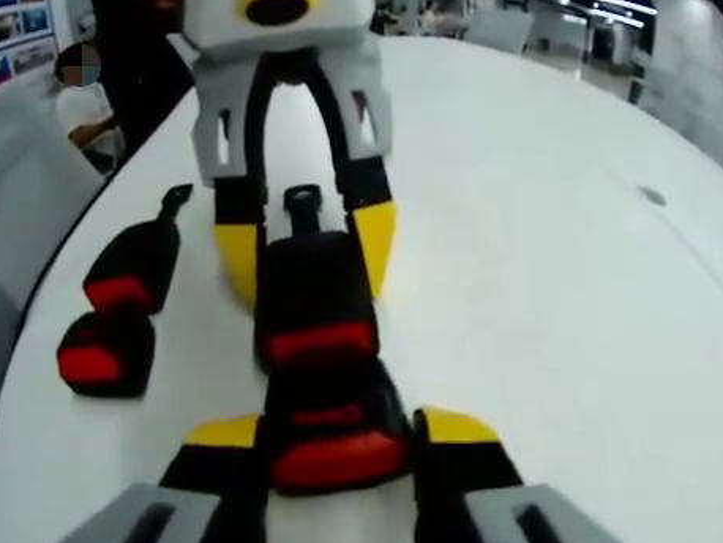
* **nearer of the spot at pixel column 131, row 426 and the spot at pixel column 537, row 117:** spot at pixel column 131, row 426
* **the spot at pixel column 291, row 24 range from camera (cm):** 9.5
* **the spot at pixel column 441, row 256 distance to camera (cm):** 19.7
* **lens-to-spot at pixel column 220, row 14 distance (cm):** 8.5
* **depth at the spot at pixel column 199, row 177 (cm):** 28.7
